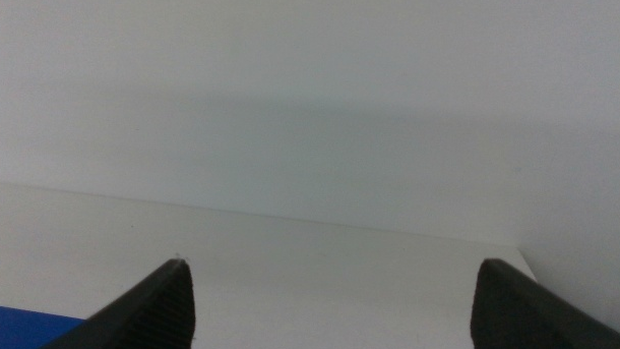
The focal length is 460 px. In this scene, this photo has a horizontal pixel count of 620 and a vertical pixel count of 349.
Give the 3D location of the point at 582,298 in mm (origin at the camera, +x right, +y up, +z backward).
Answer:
(394, -179, -672)

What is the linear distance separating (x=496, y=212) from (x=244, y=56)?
0.401 m

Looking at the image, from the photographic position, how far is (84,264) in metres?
0.515

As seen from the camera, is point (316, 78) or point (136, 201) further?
point (136, 201)

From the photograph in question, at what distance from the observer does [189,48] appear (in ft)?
1.963

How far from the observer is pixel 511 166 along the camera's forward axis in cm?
61.5

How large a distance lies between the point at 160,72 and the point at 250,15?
0.146 m

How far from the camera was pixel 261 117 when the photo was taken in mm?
621

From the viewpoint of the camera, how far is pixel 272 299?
1.585 ft

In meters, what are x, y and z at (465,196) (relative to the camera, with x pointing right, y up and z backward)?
(0.213, -0.031, -0.636)

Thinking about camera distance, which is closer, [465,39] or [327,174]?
[465,39]

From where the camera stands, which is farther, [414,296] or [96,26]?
[96,26]

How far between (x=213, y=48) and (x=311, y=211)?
260 mm

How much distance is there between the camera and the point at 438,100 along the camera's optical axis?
0.592 meters

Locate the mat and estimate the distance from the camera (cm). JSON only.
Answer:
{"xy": [24, 330], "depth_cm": 40.3}

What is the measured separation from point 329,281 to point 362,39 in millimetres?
297

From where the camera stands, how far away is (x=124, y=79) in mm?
623

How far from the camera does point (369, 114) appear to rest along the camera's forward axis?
60.5 centimetres
